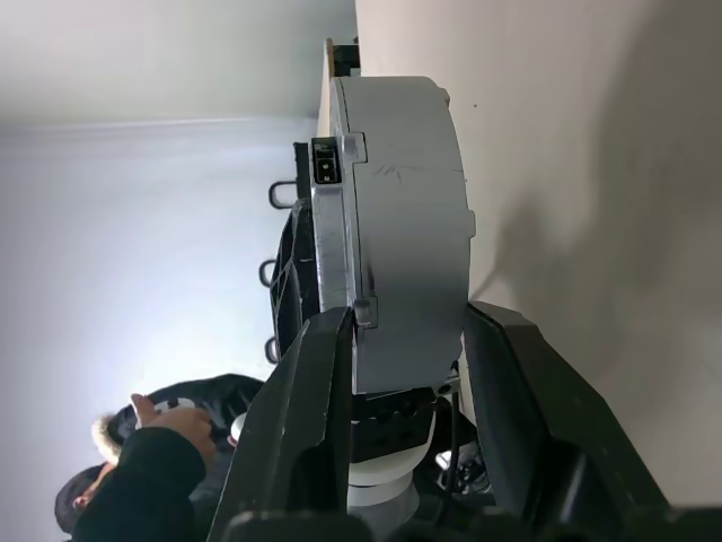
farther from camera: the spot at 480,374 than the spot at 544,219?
No.
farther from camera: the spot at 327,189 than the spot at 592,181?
No.
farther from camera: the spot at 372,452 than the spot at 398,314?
Yes.
